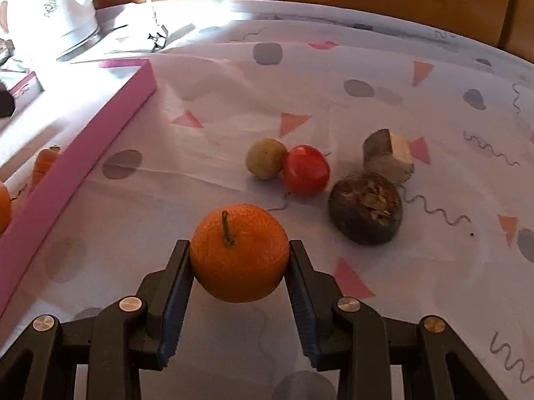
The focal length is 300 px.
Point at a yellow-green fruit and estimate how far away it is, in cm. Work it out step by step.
Pixel: (267, 155)
Edges: (257, 178), (273, 139)
Size in pixels = √((273 - 257)² + (178 - 139)²) = 42 px
Real size ≈ 2.6 cm
Depth = focal length · real size / size in pixels = 300 · 2.6 / 42 = 18.6 cm
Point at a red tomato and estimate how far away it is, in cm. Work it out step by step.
Pixel: (305, 170)
Edges: (306, 145), (306, 194)
Size in pixels = 194 - 145 = 49 px
Real size ≈ 2.9 cm
Depth = focal length · real size / size in pixels = 300 · 2.9 / 49 = 17.8 cm
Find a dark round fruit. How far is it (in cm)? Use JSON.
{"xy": [364, 202], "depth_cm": 14.5}
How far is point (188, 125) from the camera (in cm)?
22.9
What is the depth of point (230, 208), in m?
0.114
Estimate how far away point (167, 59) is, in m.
0.291
